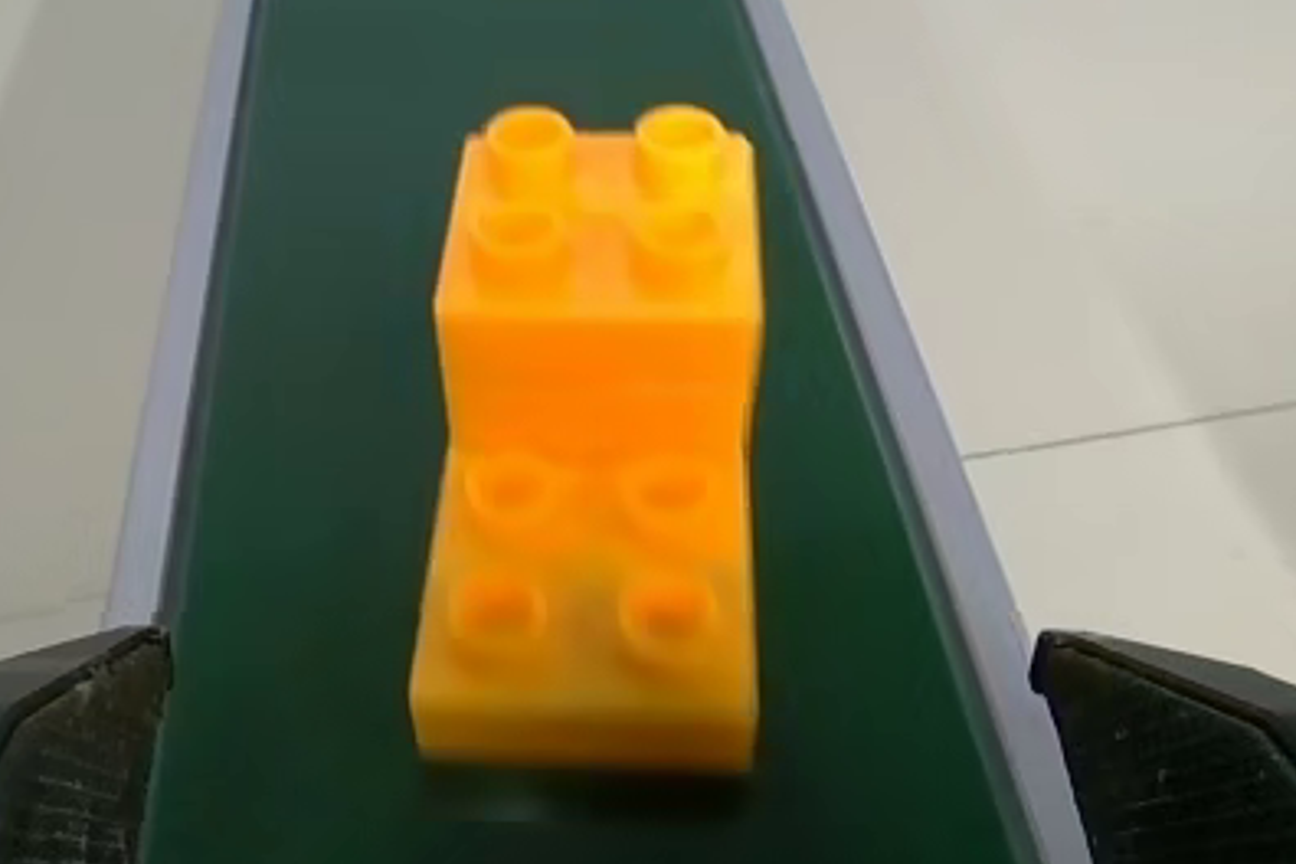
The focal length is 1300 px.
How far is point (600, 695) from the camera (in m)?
0.106
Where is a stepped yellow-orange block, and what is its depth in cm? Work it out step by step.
Position in the image: (587, 482)
Opposite edges: (583, 766), (589, 131)
Apparent size = sqrt((589 - 583)^2 + (766 - 131)^2) = 635 px
Actual size: about 6.1 cm
Depth = focal length * actual size / apparent size = 1300 * 6.1 / 635 = 12.5 cm
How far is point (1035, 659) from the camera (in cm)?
11.1
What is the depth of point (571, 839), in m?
0.109
